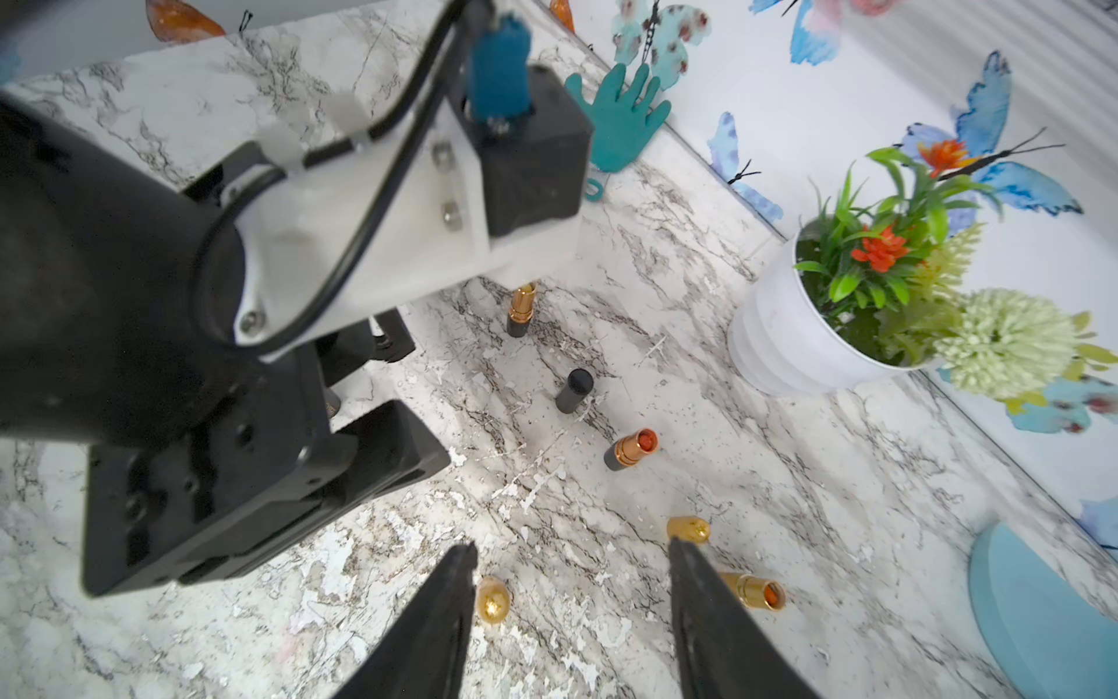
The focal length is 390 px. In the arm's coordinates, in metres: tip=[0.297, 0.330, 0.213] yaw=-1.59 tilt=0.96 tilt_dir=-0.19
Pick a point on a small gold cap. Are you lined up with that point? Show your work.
Small gold cap: pixel (490, 599)
Going straight down, the gripper lands at: (494, 566)
Error right in the picture ≈ -0.004 m
Error up in the picture ≈ -0.016 m
Picture right, in the arm's axes = (cos(yaw), sin(yaw)) = (cos(-1.59), sin(-1.59)) = (-0.019, -1.000)
Picture up, in the arm's axes = (-sin(yaw), cos(yaw)) = (1.000, -0.019)
Move = error right * picture right + error up * picture up = -0.004 * (-0.019, -1.000) + (-0.016) * (1.000, -0.019) = (-0.016, 0.004) m
Goal = tip + move = (0.297, 0.330) + (-0.016, 0.004) = (0.281, 0.334) m
Distance to move = sqrt((-0.016)^2 + 0.004^2) = 0.016 m
Lined up (within 0.02 m)? 0.016 < 0.02, so yes
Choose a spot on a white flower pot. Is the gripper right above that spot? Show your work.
White flower pot: pixel (781, 339)
Going straight down, the gripper lands at: (494, 566)
Error right in the picture ≈ 0.202 m
Error up in the picture ≈ 0.149 m
Picture right, in the arm's axes = (cos(yaw), sin(yaw)) = (cos(-1.59), sin(-1.59)) = (-0.019, -1.000)
Picture up, in the arm's axes = (-sin(yaw), cos(yaw)) = (1.000, -0.019)
Move = error right * picture right + error up * picture up = 0.202 * (-0.019, -1.000) + 0.149 * (1.000, -0.019) = (0.145, -0.205) m
Goal = tip + move = (0.297, 0.330) + (0.145, -0.205) = (0.442, 0.125) m
Distance to move = sqrt(0.145^2 + (-0.205)^2) = 0.251 m
Lined up (within 0.02 m)? 0.251 >= 0.02, so no
